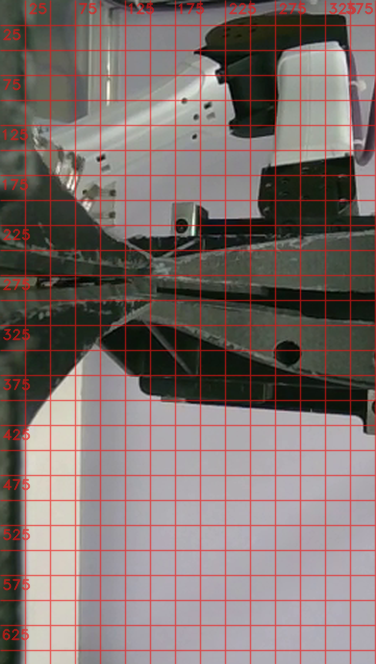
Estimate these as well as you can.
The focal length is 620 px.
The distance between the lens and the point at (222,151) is 74.1 cm.
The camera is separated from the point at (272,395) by 23.5 cm.
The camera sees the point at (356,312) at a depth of 20.3 cm.
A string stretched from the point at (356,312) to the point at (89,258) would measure 12.5 cm.
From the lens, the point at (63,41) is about 70.4 cm away.
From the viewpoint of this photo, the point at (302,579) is 78.3 cm away.
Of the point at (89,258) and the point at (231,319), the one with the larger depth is the point at (231,319).
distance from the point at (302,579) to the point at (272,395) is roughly 62.7 cm
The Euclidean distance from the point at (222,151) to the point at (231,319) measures 59.4 cm.
